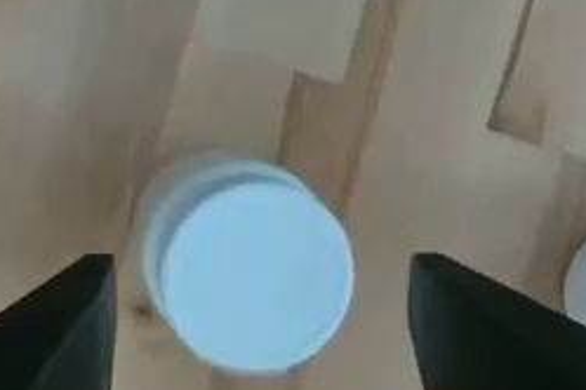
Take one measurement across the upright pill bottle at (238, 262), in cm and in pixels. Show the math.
Actual size ≈ 3.4 cm
Opposite edges: (173, 328), (311, 190)
Size in pixels = √((311 - 173)² + (328 - 190)²) = 195 px
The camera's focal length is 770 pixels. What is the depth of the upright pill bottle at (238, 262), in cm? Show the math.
Depth = focal length × actual size / size in pixels = 770 × 3.4 / 195 = 13.4 cm
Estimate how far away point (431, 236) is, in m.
0.214
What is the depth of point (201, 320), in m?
0.134
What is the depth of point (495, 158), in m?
0.214
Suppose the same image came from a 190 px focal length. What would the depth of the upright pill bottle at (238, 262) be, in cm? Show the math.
Depth = focal length × actual size / size in pixels = 190 × 3.4 / 195 = 3.3 cm
